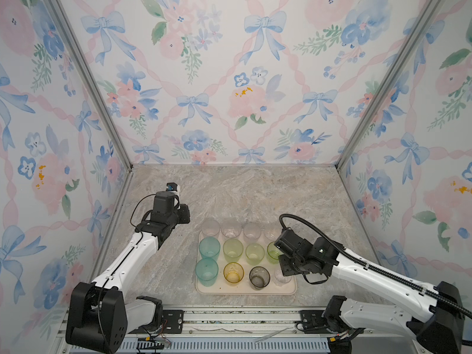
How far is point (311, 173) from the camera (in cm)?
122.4
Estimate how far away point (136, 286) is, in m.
0.84
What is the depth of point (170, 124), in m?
1.09
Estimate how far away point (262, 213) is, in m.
1.05
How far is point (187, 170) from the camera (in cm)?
123.0
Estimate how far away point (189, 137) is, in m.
1.15
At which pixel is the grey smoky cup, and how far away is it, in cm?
(259, 278), 84.5 cm
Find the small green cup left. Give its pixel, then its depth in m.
(254, 253), 0.905 m
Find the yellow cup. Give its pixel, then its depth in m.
(233, 273), 0.857 m
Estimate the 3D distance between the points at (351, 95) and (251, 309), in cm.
98.6
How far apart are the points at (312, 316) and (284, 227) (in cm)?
33.9
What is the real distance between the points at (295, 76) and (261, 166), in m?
0.49
